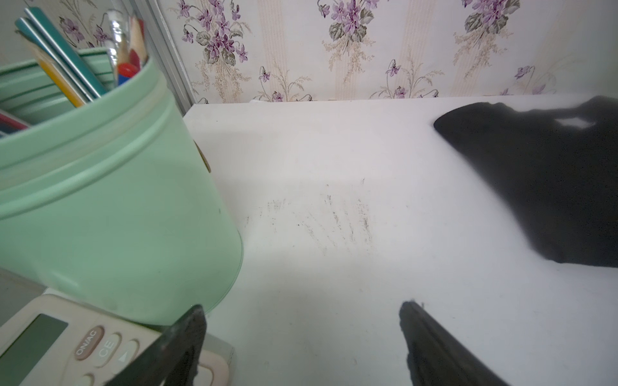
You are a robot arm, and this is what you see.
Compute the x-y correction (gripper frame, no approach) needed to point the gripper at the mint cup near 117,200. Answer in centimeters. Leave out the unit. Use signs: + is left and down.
[8.2, -4.2]
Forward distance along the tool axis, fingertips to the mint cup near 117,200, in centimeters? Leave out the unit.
2.1
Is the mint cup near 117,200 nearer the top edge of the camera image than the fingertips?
yes
